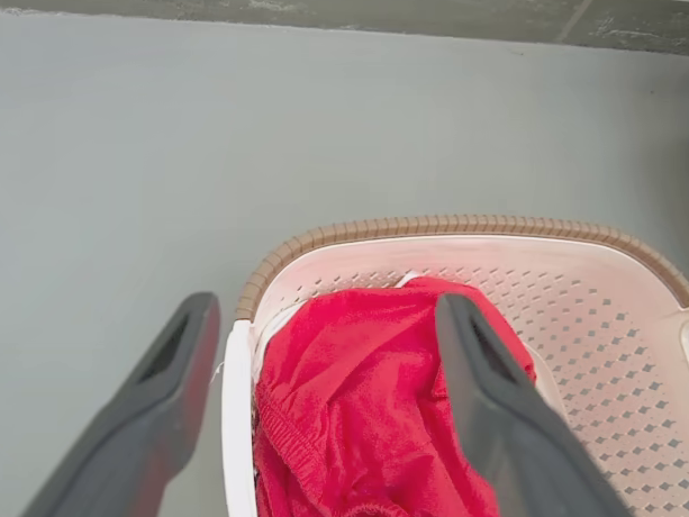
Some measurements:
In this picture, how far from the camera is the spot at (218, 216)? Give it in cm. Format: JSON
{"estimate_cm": 45.9}
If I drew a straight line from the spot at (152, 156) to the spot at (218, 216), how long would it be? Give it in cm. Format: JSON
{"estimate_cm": 8.1}
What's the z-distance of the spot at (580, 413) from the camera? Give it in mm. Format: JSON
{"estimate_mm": 397}
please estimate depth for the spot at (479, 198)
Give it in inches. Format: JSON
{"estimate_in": 20.9}
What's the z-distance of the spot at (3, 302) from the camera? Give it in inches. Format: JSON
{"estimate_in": 15.3}
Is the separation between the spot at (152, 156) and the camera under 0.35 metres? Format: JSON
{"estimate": false}
